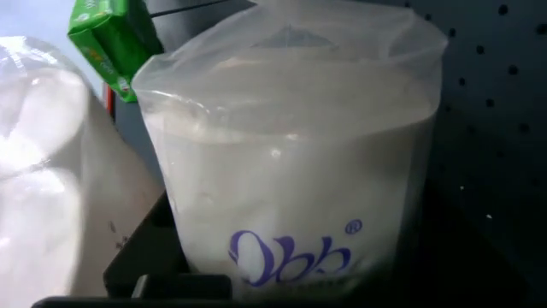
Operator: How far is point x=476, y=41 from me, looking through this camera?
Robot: About 19.9 cm
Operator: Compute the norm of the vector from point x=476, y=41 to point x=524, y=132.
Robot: About 7.1 cm
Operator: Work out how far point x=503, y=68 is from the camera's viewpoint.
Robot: About 18.6 cm
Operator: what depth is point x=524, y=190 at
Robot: About 18.9 cm
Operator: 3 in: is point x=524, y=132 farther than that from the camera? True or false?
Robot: True
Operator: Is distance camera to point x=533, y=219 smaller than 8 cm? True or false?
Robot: False
